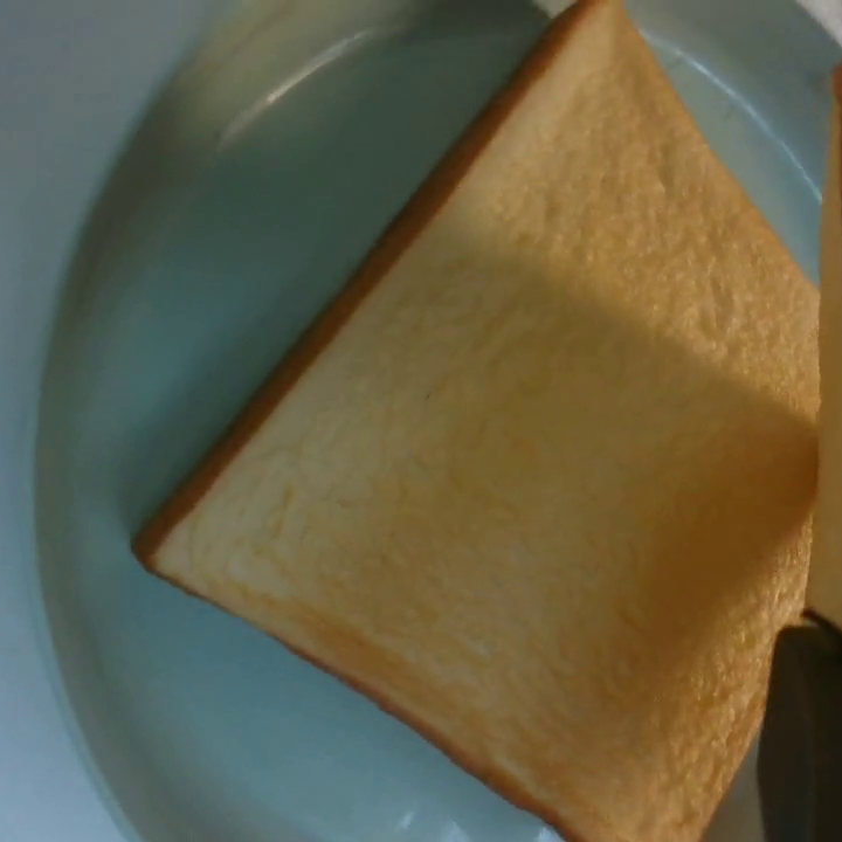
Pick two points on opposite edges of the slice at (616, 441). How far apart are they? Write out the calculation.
True size ≈ 10.3 cm
Endpoints: (396, 714), (778, 242)
Size in the image = √((778 - 396)² + (714 - 242)²) = 607 px
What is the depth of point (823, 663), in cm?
10.4
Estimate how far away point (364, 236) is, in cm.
17.5
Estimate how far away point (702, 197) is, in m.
0.175
